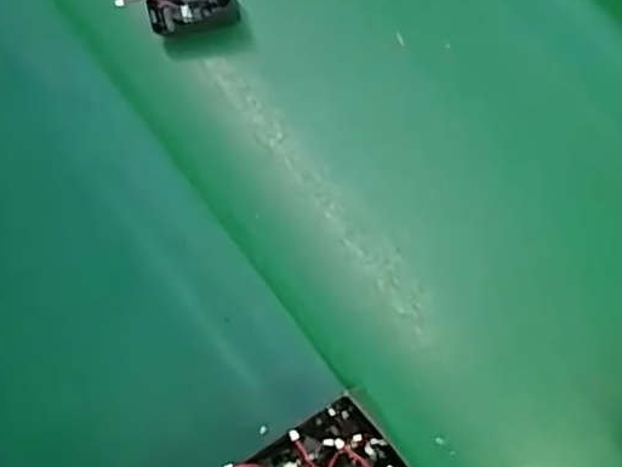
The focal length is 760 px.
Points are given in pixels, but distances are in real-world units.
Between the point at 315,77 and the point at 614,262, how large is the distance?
0.288 meters

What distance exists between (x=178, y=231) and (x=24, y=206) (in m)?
0.120

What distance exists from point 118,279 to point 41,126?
0.143m

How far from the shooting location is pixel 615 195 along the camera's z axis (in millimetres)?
591

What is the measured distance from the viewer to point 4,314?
597 millimetres

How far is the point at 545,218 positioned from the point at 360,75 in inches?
7.52

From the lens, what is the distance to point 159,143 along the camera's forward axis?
0.617 m

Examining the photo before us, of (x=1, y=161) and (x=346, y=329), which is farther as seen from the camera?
(x=1, y=161)

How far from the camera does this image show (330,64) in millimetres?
616

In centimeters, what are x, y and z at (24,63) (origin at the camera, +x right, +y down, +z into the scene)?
(-23.1, -14.0, 65.5)

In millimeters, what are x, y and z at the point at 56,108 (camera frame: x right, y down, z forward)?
(-199, -100, 633)

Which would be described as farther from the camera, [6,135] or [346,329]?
[6,135]

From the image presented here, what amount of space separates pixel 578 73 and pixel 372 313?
0.249 meters

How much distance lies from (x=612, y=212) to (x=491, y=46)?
6.62 inches

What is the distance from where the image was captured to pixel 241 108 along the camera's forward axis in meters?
0.614

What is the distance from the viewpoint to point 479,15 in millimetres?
590

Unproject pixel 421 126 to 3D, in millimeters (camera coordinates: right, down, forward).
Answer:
(89, -86, 599)

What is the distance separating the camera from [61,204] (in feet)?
2.007

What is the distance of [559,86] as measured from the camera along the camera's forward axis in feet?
1.893

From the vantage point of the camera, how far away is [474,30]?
1.927ft
